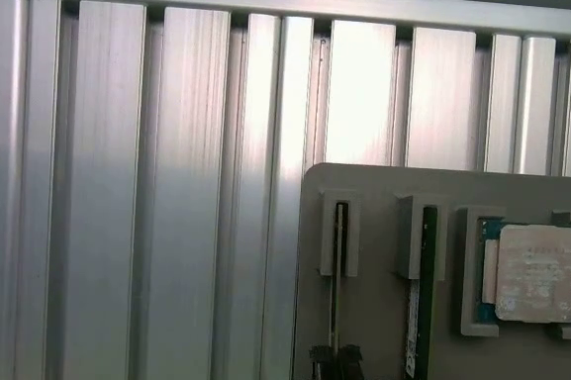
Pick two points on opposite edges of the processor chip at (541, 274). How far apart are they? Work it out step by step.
Physical span: about 4.4 cm
Opposite edges: (539, 323), (544, 225)
Apparent span = sqrt((544 - 539)^2 + (323 - 225)^2) = 98 px
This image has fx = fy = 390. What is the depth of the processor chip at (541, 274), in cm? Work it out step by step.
Depth = focal length * physical span / apparent span = 390 * 4.4 / 98 = 17.5 cm
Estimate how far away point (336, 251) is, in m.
0.163
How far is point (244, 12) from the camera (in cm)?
18.7
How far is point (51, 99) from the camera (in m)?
0.184
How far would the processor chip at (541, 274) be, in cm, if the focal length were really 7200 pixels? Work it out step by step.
Depth = focal length * physical span / apparent span = 7200 * 4.4 / 98 = 323.3 cm
